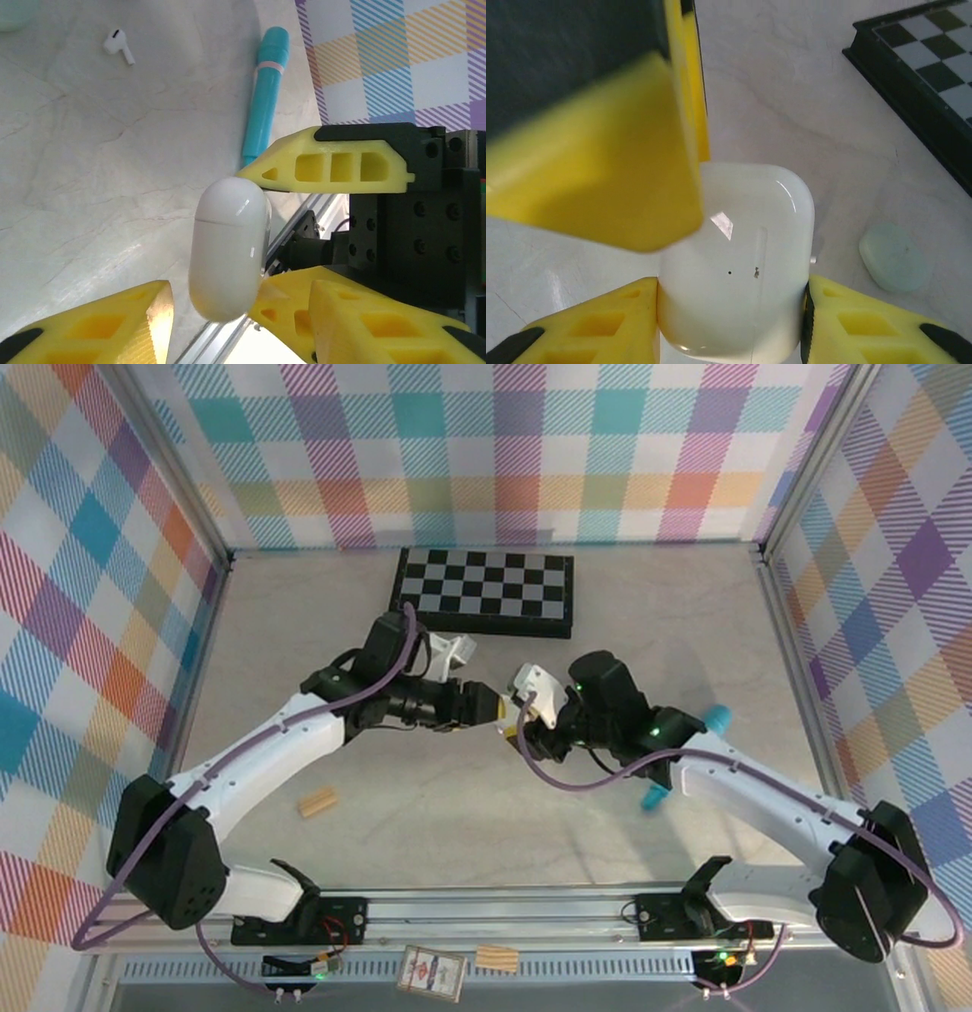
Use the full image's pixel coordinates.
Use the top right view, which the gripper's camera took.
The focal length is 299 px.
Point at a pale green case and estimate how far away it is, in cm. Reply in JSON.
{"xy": [894, 258], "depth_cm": 25.1}
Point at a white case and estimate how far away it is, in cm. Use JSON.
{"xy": [737, 258], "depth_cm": 8.1}
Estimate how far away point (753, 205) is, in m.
0.083
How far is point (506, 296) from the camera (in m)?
0.257
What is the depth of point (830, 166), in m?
0.325
